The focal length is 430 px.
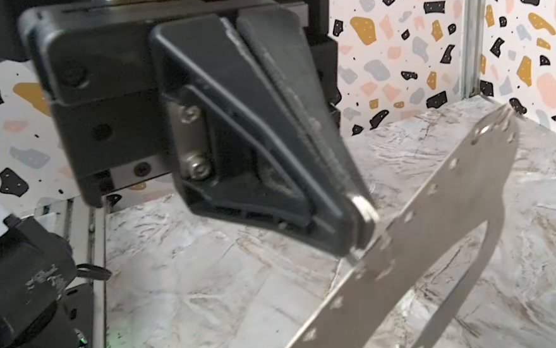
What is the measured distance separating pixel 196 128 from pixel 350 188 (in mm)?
63

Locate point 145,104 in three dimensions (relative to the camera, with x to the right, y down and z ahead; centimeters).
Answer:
(-4.0, -2.2, 15.4)

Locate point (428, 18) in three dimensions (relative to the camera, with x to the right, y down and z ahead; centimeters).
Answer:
(30.2, -29.5, 80.2)

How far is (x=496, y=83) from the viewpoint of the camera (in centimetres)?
81.6

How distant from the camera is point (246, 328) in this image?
0.485m

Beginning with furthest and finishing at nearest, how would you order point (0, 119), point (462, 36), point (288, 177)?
point (462, 36) → point (0, 119) → point (288, 177)

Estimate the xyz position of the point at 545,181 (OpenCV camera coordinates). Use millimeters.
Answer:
(404, 14, 568)

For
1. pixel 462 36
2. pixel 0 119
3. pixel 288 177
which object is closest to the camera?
pixel 288 177

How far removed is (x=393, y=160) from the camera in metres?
0.691

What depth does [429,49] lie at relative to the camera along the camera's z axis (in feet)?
2.727

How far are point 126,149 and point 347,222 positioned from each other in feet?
0.286

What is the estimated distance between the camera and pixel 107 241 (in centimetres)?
66.3

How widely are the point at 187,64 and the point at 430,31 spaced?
802mm

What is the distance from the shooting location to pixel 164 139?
0.541 ft

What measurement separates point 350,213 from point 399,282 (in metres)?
0.031

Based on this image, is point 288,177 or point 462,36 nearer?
point 288,177

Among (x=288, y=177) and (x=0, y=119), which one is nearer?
(x=288, y=177)

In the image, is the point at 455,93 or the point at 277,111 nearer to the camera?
the point at 277,111

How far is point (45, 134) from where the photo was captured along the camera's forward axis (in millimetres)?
733

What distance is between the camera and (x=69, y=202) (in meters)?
0.765

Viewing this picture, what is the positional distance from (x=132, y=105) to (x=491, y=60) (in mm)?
850

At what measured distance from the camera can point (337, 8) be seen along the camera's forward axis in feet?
2.468

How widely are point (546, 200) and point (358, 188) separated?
21.90 inches
